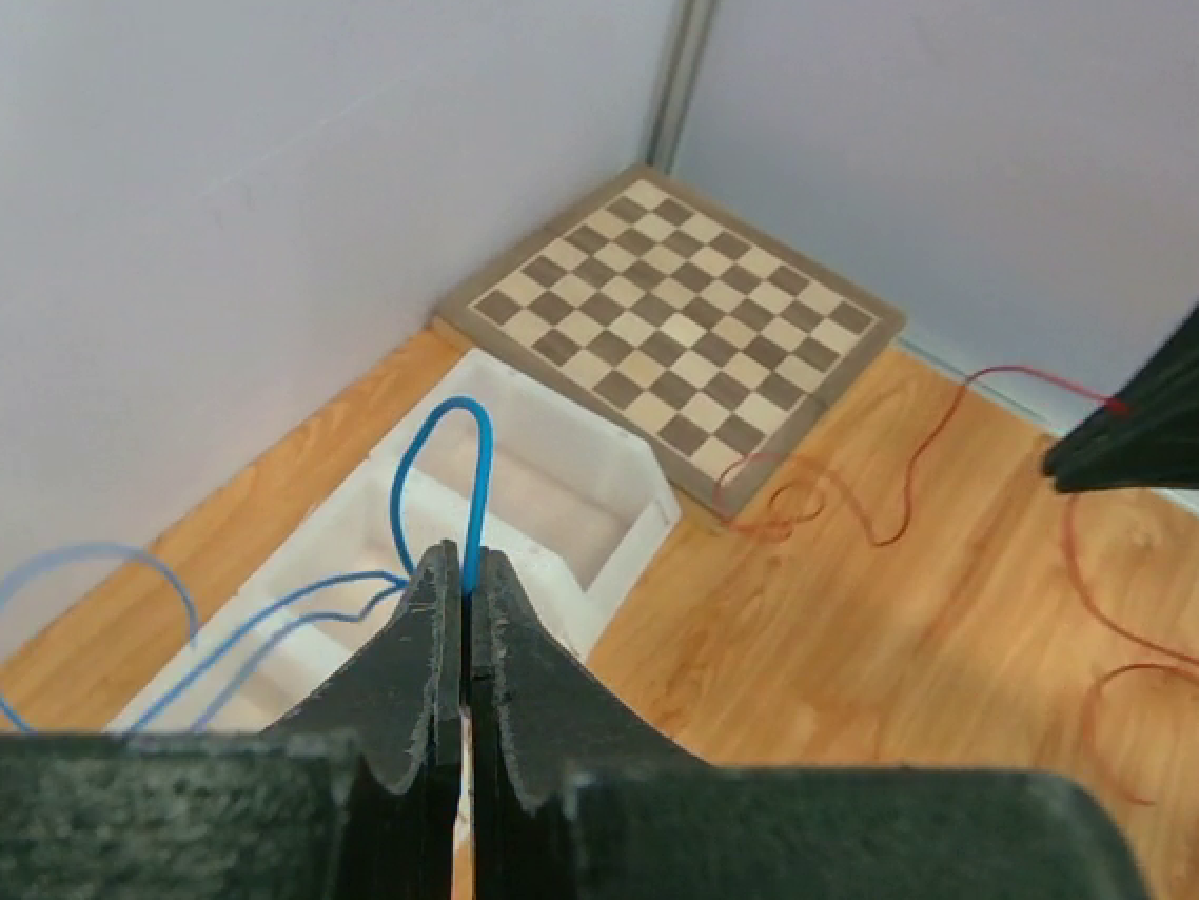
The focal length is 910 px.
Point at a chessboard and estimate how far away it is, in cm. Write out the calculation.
Location: (647, 304)
Endpoints: (545, 226), (816, 419)
Apparent size = sqrt((816 - 545)^2 + (419 - 226)^2) = 333 px
True size: about 28.5 cm
Distance = focal length * true size / apparent size = 910 * 28.5 / 333 = 77.9 cm
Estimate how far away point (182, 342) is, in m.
0.54
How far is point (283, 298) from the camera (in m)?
0.59
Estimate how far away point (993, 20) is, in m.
0.66
